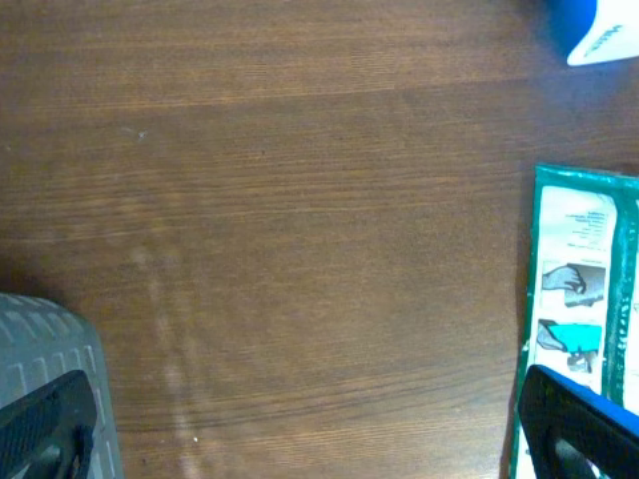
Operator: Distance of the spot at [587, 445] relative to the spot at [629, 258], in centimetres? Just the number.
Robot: 35.3
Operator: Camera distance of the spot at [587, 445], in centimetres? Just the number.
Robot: 7.5
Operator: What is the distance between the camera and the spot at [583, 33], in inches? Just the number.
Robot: 13.9
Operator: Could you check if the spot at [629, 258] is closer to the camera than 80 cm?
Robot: yep
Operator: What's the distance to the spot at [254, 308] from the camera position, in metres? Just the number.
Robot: 0.355
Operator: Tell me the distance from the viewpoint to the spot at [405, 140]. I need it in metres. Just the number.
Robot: 0.377
